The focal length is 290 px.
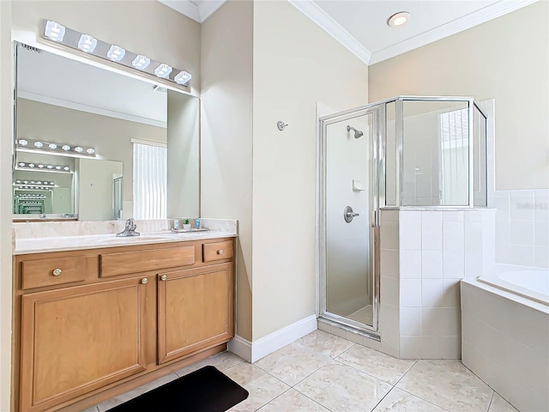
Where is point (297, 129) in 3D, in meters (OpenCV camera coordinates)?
(0.19, -0.63, 2.35)

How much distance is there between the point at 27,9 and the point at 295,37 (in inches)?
69.0

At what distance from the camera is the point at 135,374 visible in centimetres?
160

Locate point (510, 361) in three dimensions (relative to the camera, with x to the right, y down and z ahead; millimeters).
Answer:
(1256, 828, 1522)

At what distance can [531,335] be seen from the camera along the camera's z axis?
1422 millimetres

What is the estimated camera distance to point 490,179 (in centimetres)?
241

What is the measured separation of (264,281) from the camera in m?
2.06

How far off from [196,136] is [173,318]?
56.7 inches

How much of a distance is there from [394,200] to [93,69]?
7.52 ft

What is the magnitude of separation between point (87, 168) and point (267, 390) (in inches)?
71.8

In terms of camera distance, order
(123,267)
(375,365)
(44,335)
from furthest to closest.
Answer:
(375,365) → (123,267) → (44,335)

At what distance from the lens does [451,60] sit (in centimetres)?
268

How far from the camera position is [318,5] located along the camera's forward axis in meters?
2.42

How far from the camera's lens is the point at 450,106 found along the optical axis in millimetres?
2156

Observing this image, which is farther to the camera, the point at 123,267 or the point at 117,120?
the point at 117,120

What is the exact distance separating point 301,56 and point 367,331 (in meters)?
2.27

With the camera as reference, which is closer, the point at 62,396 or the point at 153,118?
the point at 62,396

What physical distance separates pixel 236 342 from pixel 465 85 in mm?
2932

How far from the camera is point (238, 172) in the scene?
2080mm

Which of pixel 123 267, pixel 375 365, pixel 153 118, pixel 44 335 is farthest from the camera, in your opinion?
pixel 153 118

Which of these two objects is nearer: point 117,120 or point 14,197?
point 14,197

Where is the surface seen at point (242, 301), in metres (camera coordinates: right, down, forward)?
(-0.23, 0.68, 2.04)

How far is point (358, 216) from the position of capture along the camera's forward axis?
8.09 feet
